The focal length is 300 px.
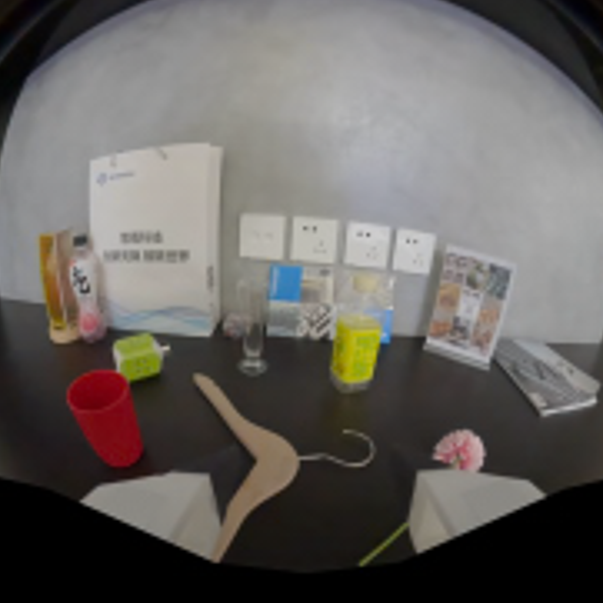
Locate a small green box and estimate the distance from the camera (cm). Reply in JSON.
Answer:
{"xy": [138, 358], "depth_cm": 36.8}

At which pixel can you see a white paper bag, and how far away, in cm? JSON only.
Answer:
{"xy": [158, 238], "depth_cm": 46.0}

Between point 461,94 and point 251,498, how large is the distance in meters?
0.78

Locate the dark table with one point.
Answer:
(601, 438)

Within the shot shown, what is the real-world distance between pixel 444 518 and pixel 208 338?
524 millimetres

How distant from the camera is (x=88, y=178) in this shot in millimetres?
505

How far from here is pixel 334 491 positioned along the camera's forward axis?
0.808ft

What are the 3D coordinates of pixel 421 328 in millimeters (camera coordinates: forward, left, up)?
(608, -266, -58)

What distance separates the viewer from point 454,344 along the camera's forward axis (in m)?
0.53

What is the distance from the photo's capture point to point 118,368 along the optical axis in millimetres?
364

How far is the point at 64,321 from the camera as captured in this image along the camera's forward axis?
1.449 ft

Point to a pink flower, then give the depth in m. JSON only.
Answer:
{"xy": [458, 448], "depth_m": 0.258}

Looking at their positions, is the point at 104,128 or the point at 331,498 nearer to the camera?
the point at 331,498

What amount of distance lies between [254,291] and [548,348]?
2.443ft

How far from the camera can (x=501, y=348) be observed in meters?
0.55

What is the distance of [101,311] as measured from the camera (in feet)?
1.67

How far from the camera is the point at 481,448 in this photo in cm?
24.8

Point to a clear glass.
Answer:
(251, 328)

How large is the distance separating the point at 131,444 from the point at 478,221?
2.320 feet

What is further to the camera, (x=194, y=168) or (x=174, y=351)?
(x=174, y=351)

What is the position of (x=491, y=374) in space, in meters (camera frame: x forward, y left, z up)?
(0.464, -0.368, -0.139)

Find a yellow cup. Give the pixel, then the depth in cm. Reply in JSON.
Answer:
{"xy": [354, 351], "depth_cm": 38.6}

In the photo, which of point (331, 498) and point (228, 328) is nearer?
point (331, 498)
